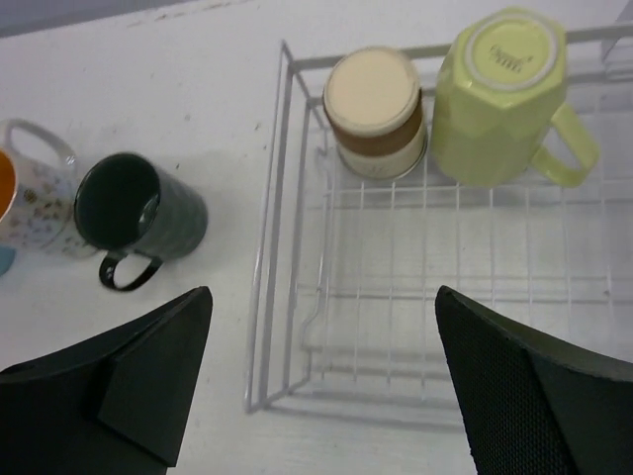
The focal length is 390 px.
Would the smooth round beige-brown cup at (372,93) have a bigger row number than the black cup at (133,208) in an image array where row 0 is the top?
no
Taking horizontal pixel position as a number rising toward the right, does the black cup at (133,208) score lower than the smooth round beige-brown cup at (372,93)?
yes
Gripper's trailing side when heading for the black cup at (133,208), camera view: left or right?
right
Compared with the black cup at (133,208), does the smooth round beige-brown cup at (372,93) have more room between it and the photo's bottom edge?
yes
If they were exactly equal in size, which would fill more of the frame: the black cup at (133,208) or the smooth round beige-brown cup at (372,93)?
the smooth round beige-brown cup
